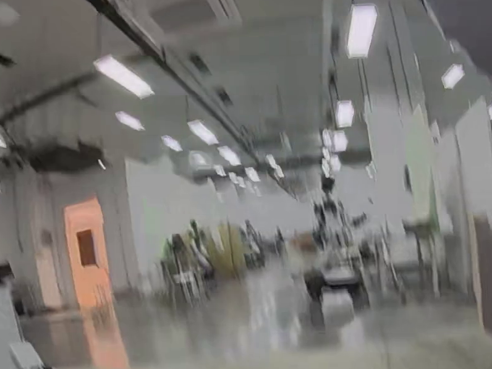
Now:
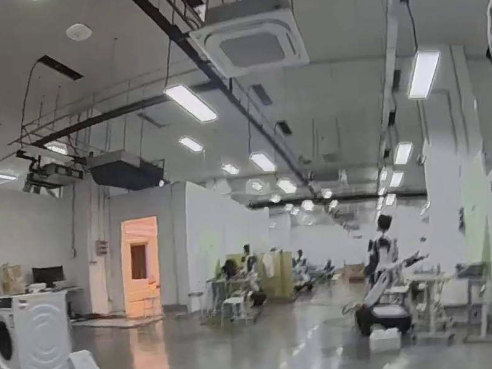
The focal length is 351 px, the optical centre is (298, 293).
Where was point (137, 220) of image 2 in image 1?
[80, 206]
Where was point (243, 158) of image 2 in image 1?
[183, 131]
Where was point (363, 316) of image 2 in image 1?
[313, 282]
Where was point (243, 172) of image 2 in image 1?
[184, 146]
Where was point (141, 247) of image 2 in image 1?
[88, 233]
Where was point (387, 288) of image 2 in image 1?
[336, 251]
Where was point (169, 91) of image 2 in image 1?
[102, 67]
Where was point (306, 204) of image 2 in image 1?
[251, 174]
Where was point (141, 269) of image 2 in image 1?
[89, 257]
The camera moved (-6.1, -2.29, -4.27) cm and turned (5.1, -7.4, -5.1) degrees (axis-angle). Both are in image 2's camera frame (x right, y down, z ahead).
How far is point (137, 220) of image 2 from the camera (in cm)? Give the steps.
In image 1: (80, 206)
Lens distortion: too large to triangulate
Estimated depth ≈ 752.9 cm
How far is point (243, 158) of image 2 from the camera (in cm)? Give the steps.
In image 1: (183, 131)
Lens distortion: too large to triangulate
Estimated depth ≈ 810.3 cm
